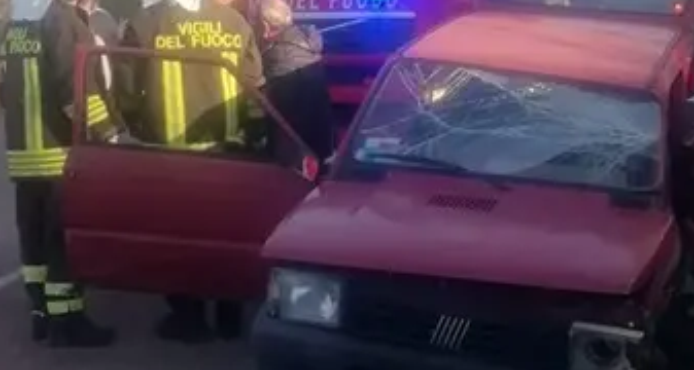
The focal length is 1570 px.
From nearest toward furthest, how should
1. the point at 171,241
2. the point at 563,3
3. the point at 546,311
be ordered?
the point at 546,311, the point at 171,241, the point at 563,3

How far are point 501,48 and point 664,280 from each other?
5.19 feet

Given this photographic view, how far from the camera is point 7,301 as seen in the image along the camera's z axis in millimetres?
8709

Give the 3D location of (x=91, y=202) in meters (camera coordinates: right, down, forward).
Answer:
(-1.12, 0.08, 6.89)

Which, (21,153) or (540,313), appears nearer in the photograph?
(540,313)

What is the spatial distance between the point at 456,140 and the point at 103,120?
1691mm

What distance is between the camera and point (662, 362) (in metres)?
6.12

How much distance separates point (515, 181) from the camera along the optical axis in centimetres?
649

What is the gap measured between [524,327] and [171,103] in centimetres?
235

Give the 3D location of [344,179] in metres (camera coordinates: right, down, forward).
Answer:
(-0.01, -0.02, 6.70)

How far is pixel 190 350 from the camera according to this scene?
25.5ft

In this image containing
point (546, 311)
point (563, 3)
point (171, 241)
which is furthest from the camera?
point (563, 3)

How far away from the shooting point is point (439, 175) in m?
6.59

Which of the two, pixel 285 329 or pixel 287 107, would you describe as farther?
pixel 287 107

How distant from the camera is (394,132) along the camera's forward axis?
269 inches

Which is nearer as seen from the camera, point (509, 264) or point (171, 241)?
point (509, 264)

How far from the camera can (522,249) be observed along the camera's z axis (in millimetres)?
5845

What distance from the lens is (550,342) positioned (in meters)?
5.72

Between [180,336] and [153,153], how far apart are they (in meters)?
1.39

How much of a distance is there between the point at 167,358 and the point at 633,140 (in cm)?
253

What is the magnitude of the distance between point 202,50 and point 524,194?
1.88 metres

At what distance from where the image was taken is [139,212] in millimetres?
6851

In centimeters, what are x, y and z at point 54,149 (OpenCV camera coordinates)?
(-141, -17, 753)
